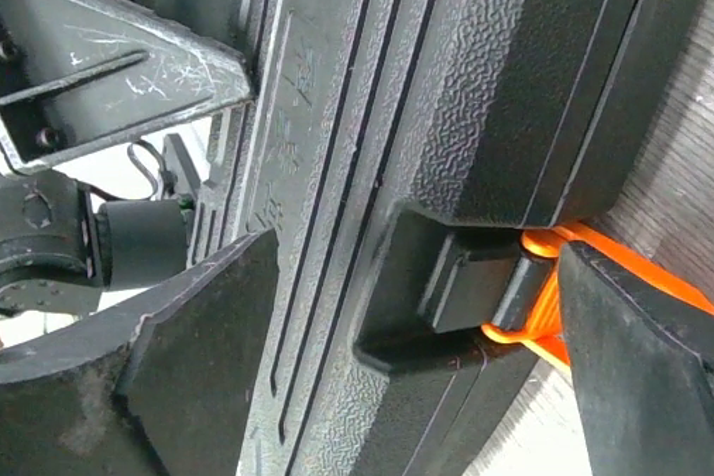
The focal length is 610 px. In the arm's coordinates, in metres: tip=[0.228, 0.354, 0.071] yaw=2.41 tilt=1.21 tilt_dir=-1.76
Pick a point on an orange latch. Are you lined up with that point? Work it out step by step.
Orange latch: at (541, 338)
Going straight down, the gripper lands at: (414, 247)
Offset right in the image ≈ 0.009 m
Offset up in the image ≈ -0.025 m
Image right, in the arm's axes = (cos(yaw), sin(yaw)) = (cos(2.41), sin(2.41)) = (-0.744, 0.668)
Image up, in the arm's axes = (-sin(yaw), cos(yaw)) = (-0.668, -0.744)
Move = offset right × image right + offset up × image up = 0.009 × (-0.744, 0.668) + (-0.025) × (-0.668, -0.744) = (0.010, 0.025) m
Goal = tip + move = (0.228, 0.354) + (0.010, 0.025) = (0.238, 0.379) m
Length of the move = √(0.010² + 0.025²) = 0.027 m
Lined up (within 0.02 m)? 0.027 ≥ 0.02, so no
